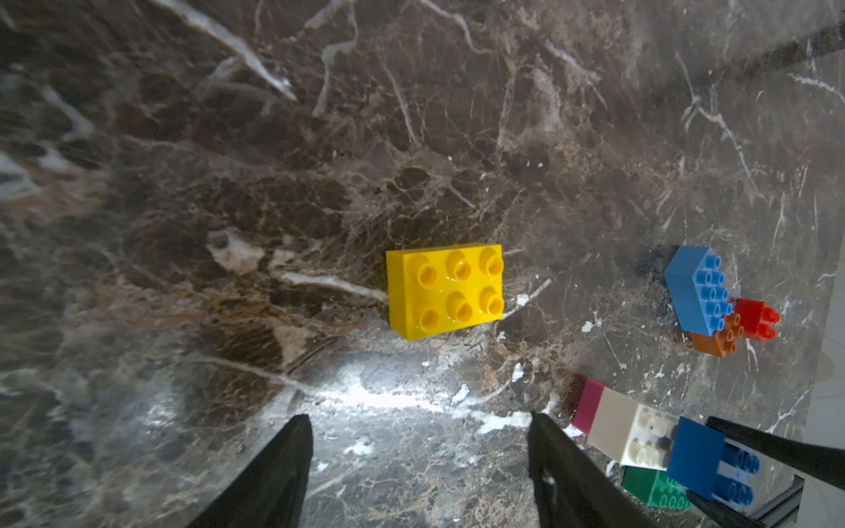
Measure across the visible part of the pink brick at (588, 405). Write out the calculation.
Actual size ≈ 3.2 cm
Edge pixels: (580, 430), (596, 381)
Size in the image = sqrt((596 - 580)^2 + (430 - 381)^2) = 52 px
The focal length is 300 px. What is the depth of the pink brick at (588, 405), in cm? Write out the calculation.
Depth = focal length * actual size / size in the image = 300 * 3.2 / 52 = 18.5 cm
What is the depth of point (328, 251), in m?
0.116
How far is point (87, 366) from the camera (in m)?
0.088
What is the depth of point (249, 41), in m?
0.098
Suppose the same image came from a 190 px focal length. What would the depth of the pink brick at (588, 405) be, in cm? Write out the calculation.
Depth = focal length * actual size / size in the image = 190 * 3.2 / 52 = 11.7 cm
